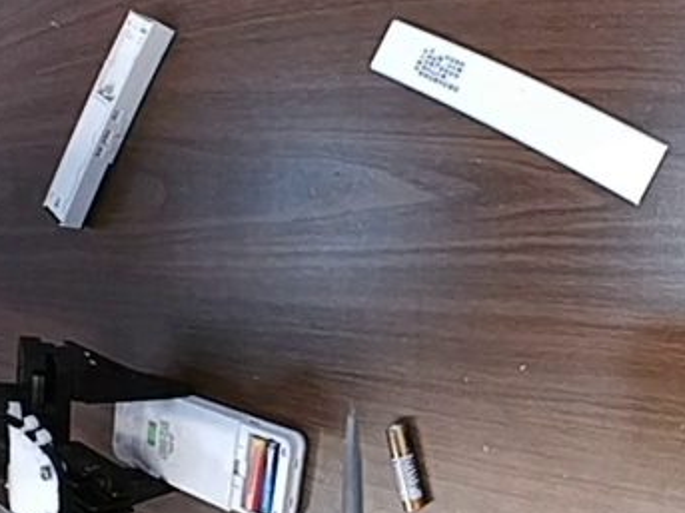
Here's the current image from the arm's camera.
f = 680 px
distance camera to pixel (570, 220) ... 286 millimeters.
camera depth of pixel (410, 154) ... 329 millimeters.
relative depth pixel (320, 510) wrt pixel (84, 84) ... -126 millimeters.
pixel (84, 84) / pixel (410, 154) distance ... 277 millimeters.
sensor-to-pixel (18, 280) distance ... 503 millimeters.
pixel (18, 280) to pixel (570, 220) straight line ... 421 millimeters.
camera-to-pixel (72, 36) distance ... 485 millimeters.
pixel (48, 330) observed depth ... 477 millimeters.
